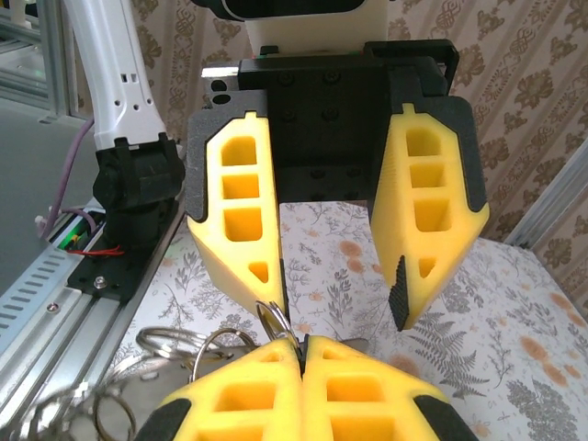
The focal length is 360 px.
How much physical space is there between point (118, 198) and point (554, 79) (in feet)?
2.453

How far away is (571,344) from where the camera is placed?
0.556m

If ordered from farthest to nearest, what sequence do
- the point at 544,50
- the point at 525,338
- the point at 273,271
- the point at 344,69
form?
the point at 544,50 → the point at 525,338 → the point at 344,69 → the point at 273,271

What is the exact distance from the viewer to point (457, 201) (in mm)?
104

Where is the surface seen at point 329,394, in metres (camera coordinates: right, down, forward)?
(0.007, 0.035, 0.071)

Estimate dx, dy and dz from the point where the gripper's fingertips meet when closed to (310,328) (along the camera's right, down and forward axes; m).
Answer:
(0.016, 0.098, 0.350)

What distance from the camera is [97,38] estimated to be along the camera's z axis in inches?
13.54

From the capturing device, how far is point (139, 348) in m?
0.362

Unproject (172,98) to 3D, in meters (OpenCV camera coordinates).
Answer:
(-0.239, -0.233, 0.686)

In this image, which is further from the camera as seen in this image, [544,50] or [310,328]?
[544,50]

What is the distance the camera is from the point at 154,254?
0.467m

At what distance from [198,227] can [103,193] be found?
0.343 m

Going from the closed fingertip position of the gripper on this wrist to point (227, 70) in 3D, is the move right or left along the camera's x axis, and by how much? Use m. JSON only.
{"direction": "left", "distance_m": 0.028}

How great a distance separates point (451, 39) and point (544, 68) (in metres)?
0.182

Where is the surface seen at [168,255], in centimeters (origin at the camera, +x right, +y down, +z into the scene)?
(-17.0, 4.7, 47.4)

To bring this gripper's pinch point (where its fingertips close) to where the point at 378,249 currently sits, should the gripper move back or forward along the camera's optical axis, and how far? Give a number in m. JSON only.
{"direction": "forward", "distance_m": 0.046}

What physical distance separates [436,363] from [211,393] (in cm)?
45.7

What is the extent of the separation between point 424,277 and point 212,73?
105 mm

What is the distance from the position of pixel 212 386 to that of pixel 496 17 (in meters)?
0.729

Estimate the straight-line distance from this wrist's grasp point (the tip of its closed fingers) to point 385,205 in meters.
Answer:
0.060

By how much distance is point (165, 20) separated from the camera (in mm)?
606

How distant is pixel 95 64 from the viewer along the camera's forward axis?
351mm

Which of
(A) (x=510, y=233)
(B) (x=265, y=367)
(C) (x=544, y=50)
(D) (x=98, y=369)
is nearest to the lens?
(B) (x=265, y=367)

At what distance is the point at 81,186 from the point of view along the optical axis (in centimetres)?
54.0

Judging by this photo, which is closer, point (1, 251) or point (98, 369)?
point (98, 369)

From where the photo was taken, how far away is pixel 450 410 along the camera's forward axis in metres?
0.060

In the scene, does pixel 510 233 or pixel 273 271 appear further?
pixel 510 233
